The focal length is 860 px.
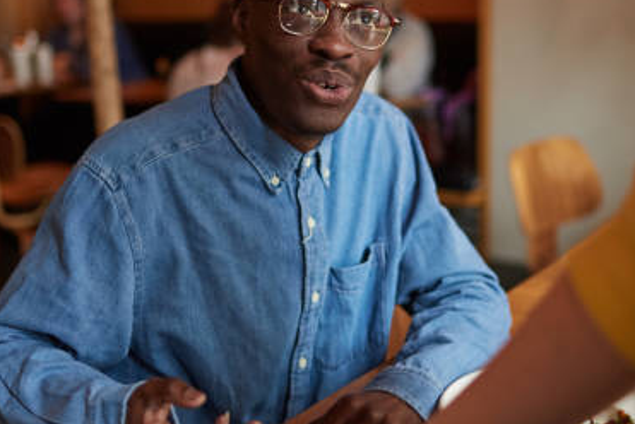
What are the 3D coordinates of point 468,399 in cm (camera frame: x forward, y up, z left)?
(60, -13, -10)

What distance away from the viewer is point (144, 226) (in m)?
1.21

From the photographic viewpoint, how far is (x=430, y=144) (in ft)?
15.2

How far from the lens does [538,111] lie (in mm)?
4238

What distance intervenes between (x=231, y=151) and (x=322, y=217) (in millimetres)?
176

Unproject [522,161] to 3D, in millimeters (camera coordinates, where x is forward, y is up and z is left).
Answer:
(2537, 149, -602)

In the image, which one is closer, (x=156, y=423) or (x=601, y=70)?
(x=156, y=423)

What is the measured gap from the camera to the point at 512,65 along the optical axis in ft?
14.0

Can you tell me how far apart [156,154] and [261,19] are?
258mm

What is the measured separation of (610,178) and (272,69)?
3.21 meters

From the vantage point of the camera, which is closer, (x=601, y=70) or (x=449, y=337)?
(x=449, y=337)

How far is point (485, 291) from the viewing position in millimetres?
1385

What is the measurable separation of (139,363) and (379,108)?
583 millimetres

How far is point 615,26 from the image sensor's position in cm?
395

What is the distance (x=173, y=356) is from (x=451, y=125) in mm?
3687

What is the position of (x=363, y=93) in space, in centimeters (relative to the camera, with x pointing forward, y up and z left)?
(149, 21, -8)

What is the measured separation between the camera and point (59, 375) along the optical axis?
105 centimetres

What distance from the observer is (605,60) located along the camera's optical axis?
4.02 metres

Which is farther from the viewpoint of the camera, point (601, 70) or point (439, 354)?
point (601, 70)

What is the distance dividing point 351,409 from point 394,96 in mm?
3652

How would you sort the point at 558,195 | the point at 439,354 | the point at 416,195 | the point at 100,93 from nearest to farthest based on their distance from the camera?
the point at 439,354 → the point at 416,195 → the point at 558,195 → the point at 100,93

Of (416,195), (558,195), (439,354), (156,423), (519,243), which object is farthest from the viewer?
(519,243)

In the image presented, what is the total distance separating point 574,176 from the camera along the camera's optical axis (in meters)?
2.70
